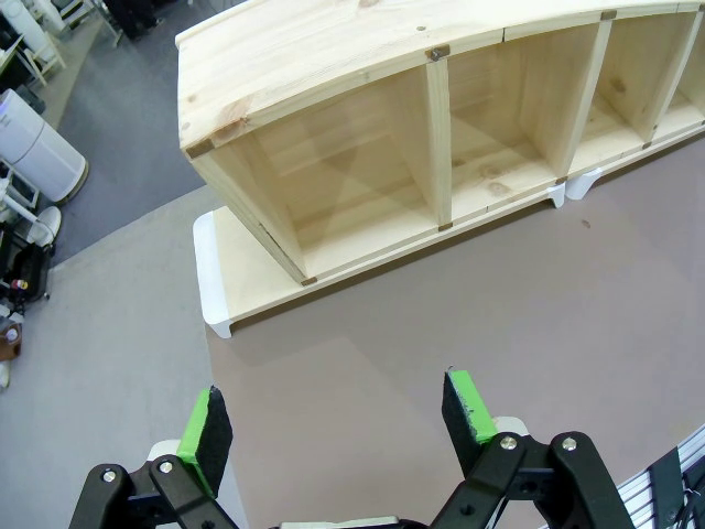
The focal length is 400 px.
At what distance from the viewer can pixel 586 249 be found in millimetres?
510

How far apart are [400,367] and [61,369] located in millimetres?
2073

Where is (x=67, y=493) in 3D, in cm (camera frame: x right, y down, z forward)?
(-143.5, 112.3, 141.3)

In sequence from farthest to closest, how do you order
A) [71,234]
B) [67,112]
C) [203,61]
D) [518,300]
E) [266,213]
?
[67,112]
[71,234]
[518,300]
[266,213]
[203,61]

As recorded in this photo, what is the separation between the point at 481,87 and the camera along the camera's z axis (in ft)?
1.801

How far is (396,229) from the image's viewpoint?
20.30 inches

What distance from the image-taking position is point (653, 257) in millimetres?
479

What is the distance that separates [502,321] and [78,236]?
246.6 cm

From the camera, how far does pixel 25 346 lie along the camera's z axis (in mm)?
1844

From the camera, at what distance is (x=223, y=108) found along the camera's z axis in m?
0.278

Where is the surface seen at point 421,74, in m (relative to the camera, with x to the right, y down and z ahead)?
(0.058, -0.165, 0.306)

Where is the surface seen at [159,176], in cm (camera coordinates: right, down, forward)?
(-110.2, -53.4, 205.8)

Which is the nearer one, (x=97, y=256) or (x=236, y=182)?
(x=236, y=182)

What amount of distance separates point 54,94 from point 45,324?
296.1 cm

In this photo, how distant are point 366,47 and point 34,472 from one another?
2509mm

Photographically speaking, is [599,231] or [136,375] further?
[136,375]

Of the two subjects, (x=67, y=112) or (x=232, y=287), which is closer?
(x=232, y=287)

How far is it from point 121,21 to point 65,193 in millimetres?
2140

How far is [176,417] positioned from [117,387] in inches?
15.51

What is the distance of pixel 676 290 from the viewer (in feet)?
1.478

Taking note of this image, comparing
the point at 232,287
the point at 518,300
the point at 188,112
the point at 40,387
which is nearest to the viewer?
the point at 188,112

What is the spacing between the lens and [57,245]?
82.58 inches

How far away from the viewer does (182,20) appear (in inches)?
116.85
